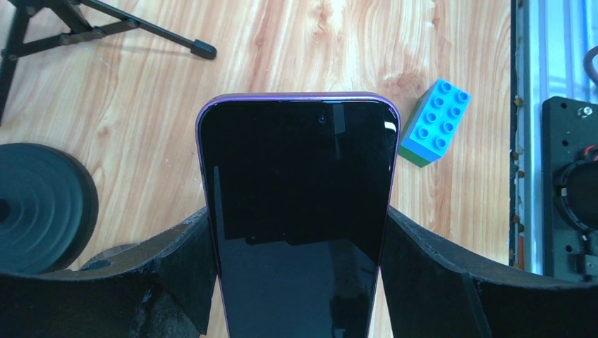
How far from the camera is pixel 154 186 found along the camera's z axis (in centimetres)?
25.2

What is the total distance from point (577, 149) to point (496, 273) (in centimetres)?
31.7

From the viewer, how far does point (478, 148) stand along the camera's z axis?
0.953 feet

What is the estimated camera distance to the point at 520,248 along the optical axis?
27.9 centimetres

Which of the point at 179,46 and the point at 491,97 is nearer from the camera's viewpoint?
the point at 179,46

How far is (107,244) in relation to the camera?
0.239 metres

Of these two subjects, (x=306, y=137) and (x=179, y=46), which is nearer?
(x=306, y=137)

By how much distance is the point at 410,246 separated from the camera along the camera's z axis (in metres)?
0.100

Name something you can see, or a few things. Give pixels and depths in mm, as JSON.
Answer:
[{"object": "phone", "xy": [300, 211], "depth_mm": 116}, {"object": "toy brick", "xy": [436, 123], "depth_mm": 249}]

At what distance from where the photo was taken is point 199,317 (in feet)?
0.356

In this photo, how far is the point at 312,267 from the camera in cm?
12.8

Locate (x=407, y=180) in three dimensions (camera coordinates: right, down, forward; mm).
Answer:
(93, 8, 276)

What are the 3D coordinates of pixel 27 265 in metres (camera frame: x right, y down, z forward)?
(-0.200, 0.067, 0.217)

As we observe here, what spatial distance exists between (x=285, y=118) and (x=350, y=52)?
22.7 cm

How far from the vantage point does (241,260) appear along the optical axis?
124mm

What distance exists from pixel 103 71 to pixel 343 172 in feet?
0.872

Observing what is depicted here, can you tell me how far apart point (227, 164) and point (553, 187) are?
0.310 meters

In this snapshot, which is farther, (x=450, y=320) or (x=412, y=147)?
(x=412, y=147)
